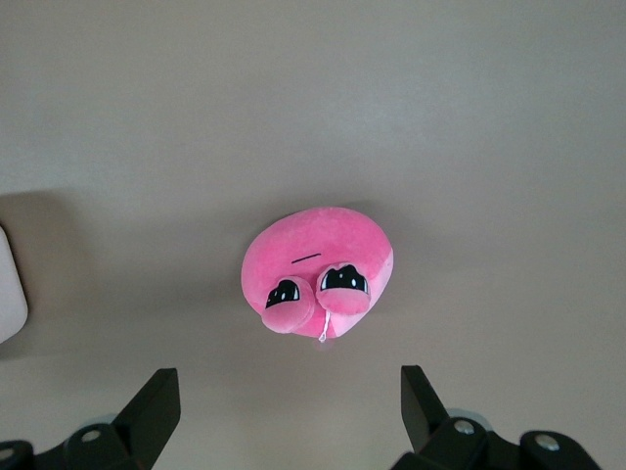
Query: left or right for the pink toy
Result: Should be right.
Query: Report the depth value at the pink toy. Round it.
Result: Roughly 16 in from the viewpoint.
